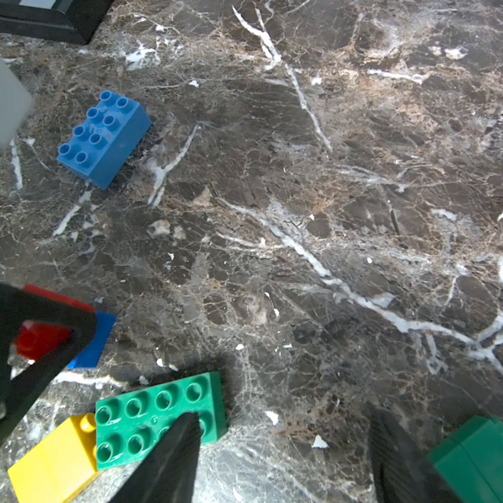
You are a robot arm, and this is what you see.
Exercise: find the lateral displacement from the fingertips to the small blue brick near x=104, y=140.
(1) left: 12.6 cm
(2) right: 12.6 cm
1
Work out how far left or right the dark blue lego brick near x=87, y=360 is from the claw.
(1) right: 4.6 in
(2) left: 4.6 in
2
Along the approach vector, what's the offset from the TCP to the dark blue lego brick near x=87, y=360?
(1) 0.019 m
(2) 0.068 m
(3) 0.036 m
2
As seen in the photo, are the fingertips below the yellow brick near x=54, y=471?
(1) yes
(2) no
2
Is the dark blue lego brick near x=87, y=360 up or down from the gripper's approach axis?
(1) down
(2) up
1
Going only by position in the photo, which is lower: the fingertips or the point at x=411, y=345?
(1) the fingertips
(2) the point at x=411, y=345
1
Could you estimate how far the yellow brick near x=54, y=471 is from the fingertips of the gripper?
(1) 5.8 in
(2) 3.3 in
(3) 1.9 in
1
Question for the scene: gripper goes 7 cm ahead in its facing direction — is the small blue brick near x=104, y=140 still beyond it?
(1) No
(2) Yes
2
